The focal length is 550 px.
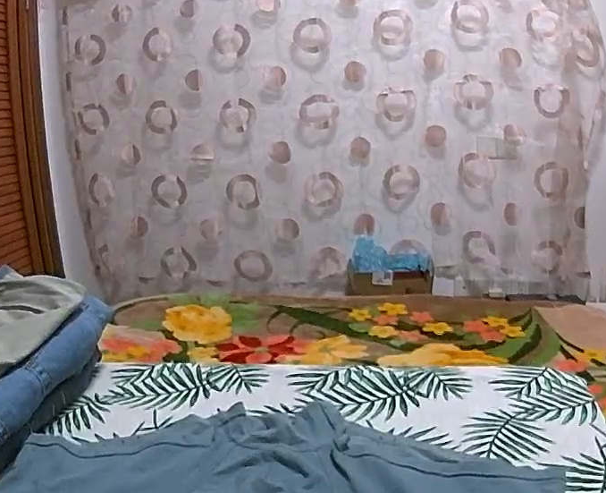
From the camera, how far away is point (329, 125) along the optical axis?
2.103 m

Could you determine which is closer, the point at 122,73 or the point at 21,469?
the point at 21,469

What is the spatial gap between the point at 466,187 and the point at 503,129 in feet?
0.888

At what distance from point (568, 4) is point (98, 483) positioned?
222.1 cm

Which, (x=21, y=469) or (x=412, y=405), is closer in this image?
(x=21, y=469)

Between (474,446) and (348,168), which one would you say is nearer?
(474,446)

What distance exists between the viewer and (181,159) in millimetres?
2193

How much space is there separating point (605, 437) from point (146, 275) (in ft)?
7.091

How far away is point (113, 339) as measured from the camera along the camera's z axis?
130.0 centimetres

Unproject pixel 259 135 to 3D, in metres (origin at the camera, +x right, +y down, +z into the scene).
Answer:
(-0.165, -0.432, 2.141)

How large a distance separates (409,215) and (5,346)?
72.87 inches

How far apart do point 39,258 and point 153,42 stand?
1.122 metres

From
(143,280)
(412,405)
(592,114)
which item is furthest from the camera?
(143,280)

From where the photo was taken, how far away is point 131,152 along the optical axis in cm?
221.4

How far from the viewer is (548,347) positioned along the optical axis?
3.767 feet

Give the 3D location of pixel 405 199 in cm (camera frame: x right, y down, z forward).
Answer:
(38.6, -18.3, 211.1)

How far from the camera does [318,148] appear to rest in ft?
6.961

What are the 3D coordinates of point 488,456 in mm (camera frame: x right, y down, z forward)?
(119, 129, 323)

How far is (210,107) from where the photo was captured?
7.028 ft

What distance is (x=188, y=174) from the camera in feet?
7.232

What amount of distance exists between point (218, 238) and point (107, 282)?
0.552 metres

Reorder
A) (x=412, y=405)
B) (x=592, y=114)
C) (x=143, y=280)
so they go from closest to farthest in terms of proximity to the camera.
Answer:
(x=412, y=405) < (x=592, y=114) < (x=143, y=280)

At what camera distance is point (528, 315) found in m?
1.369
